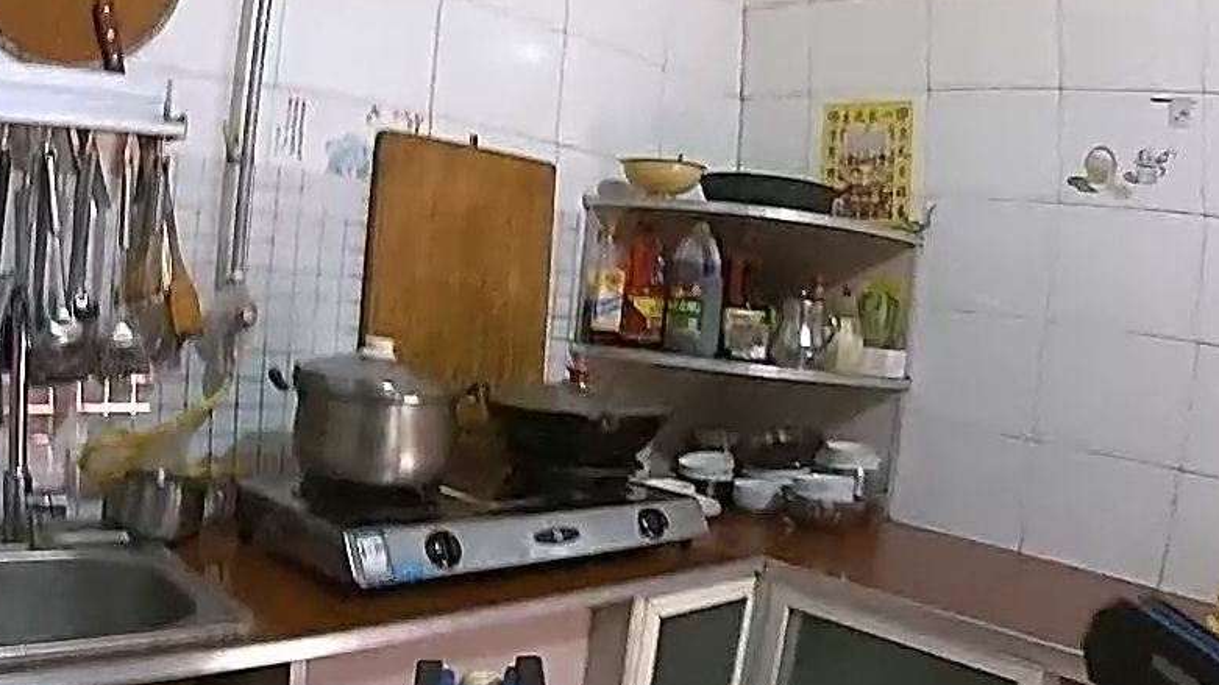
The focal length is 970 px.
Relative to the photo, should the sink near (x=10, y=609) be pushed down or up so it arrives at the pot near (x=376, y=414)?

up

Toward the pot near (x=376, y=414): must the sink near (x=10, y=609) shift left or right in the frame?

right

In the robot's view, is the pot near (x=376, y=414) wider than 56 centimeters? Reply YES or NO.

NO

